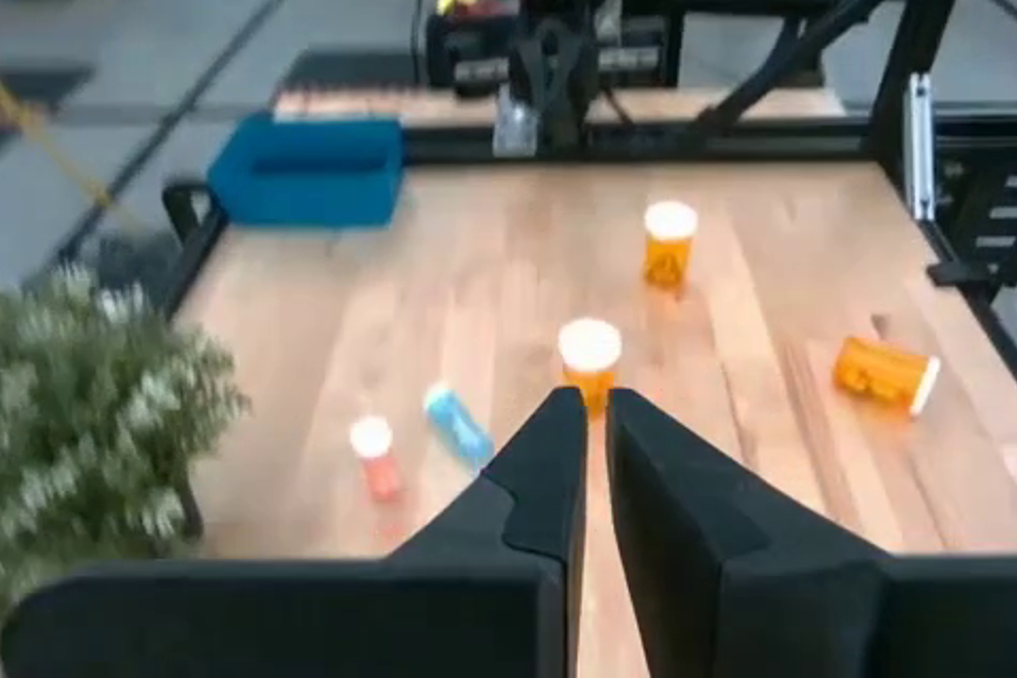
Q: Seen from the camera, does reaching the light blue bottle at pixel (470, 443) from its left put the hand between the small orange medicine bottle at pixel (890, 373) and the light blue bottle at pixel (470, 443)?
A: no
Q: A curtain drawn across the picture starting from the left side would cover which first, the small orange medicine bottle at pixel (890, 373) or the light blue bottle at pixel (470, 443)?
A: the light blue bottle
